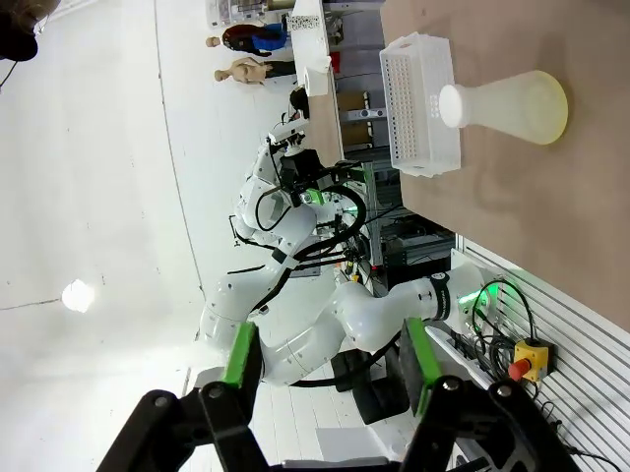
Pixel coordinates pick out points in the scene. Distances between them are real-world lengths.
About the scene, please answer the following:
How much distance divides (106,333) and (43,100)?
11.062 ft

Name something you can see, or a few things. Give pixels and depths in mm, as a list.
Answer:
- flask [507, 105]: 355 mm

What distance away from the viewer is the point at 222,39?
3.49m

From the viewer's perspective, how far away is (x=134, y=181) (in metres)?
4.23

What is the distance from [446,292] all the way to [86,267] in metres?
4.98

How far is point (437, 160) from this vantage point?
0.65 metres

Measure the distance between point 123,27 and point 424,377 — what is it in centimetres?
533.3

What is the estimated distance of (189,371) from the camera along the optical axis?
349.6 cm

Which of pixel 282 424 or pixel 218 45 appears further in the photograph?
pixel 218 45

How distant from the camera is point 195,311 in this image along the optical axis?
4753 millimetres

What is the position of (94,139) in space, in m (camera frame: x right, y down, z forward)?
(-2.968, -1.357, 3.957)

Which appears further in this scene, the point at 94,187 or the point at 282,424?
the point at 94,187

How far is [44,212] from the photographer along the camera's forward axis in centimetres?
396.6

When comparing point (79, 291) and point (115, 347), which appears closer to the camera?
point (115, 347)

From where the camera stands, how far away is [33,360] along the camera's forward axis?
3371 millimetres

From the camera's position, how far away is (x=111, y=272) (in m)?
4.41

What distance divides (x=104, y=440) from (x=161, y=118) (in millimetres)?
3780

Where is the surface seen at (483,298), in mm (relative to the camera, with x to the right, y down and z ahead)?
(429, 148, 847)
